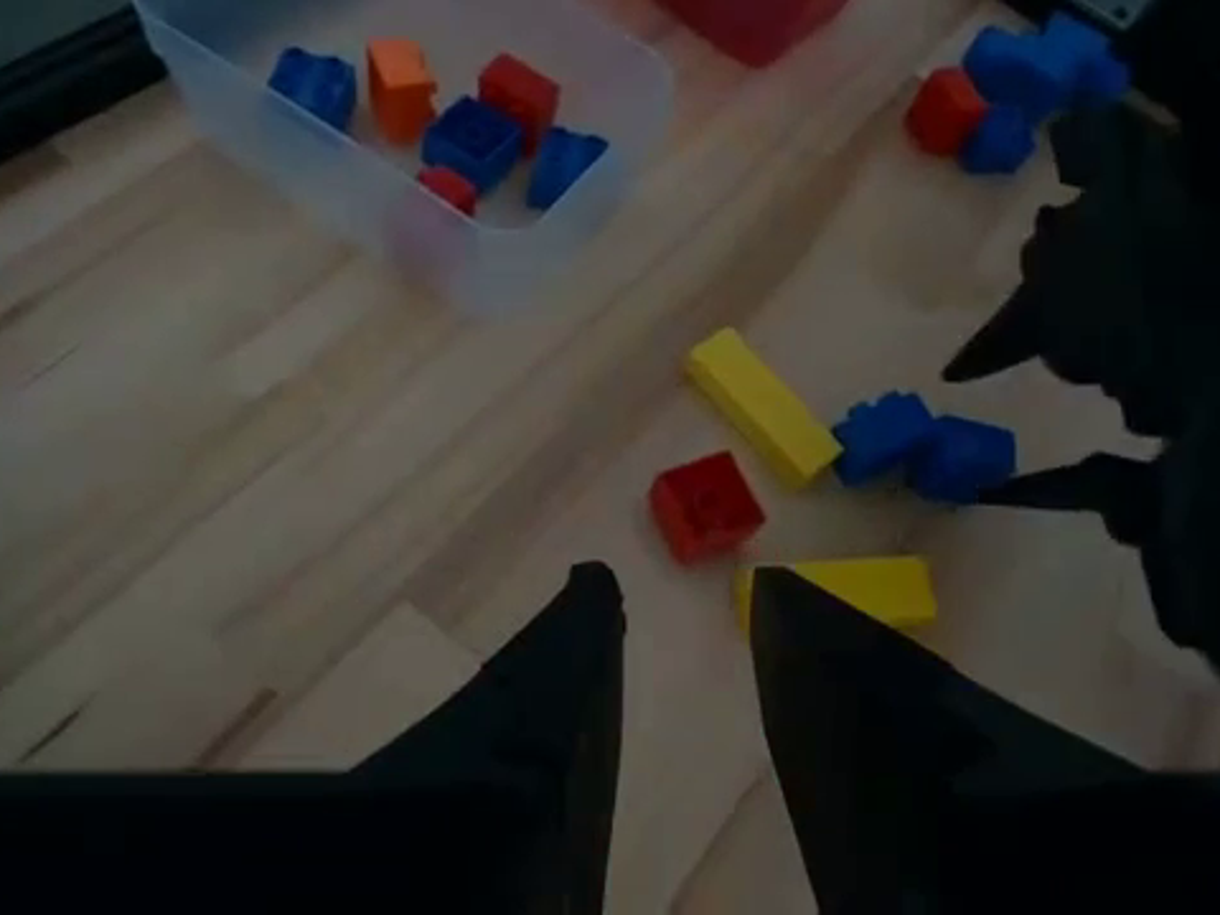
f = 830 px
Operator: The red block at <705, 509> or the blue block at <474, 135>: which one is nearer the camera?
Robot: red block
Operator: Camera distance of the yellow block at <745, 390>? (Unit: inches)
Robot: 13
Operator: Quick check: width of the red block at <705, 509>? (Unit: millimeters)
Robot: 37
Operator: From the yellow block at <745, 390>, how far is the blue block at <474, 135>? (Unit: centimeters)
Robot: 17
